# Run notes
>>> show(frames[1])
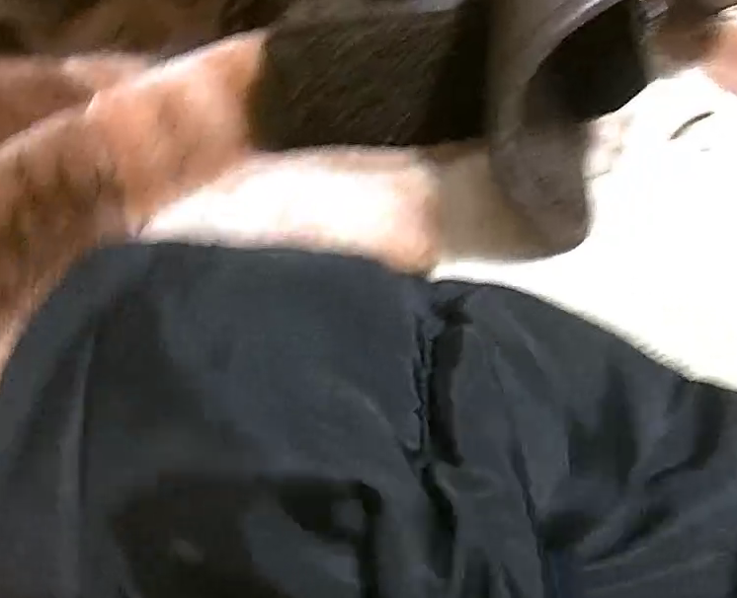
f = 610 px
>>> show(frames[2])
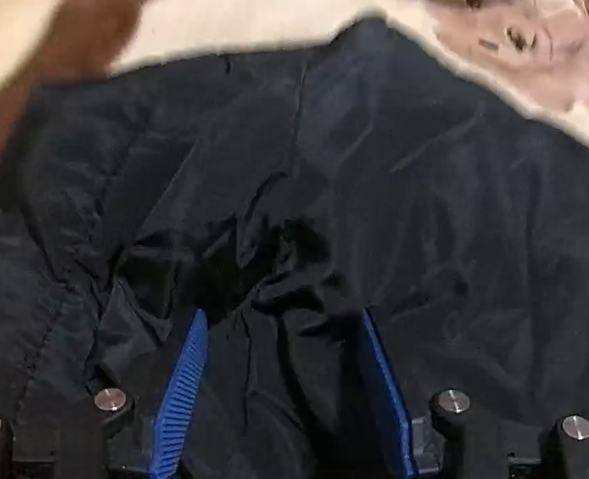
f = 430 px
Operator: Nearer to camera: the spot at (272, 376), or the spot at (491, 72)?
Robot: spot at (272, 376)
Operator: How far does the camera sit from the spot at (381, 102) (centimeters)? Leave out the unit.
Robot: 15.0
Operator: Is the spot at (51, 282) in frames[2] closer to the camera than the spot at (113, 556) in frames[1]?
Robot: No
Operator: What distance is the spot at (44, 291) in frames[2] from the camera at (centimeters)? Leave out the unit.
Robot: 11.3
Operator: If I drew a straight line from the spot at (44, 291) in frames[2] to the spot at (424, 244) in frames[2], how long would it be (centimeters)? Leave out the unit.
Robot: 11.8
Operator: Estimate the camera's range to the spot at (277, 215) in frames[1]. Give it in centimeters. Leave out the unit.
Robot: 18.7
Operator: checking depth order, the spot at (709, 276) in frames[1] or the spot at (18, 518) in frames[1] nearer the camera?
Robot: spot at (18, 518) in frames[1]
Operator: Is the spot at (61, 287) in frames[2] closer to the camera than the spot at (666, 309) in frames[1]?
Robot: Yes
